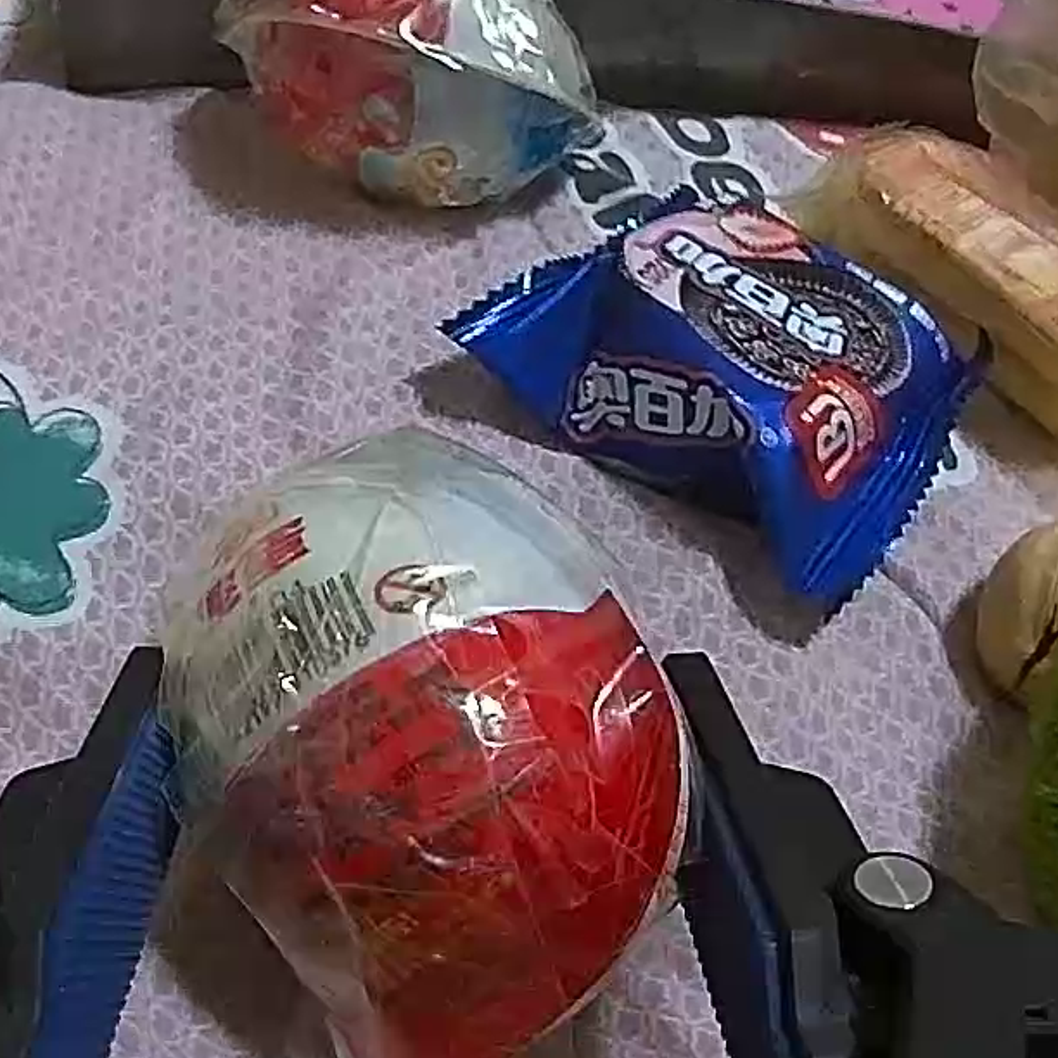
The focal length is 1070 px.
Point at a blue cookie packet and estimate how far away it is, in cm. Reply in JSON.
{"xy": [725, 391], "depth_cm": 15.4}
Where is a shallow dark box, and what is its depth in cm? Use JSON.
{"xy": [749, 44], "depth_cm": 23.9}
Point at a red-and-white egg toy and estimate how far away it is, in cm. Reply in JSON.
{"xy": [431, 771], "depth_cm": 8.8}
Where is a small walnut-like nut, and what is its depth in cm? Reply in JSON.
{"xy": [1053, 599], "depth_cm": 13.6}
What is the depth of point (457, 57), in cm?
18.7
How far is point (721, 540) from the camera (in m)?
0.161
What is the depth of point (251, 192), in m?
0.205
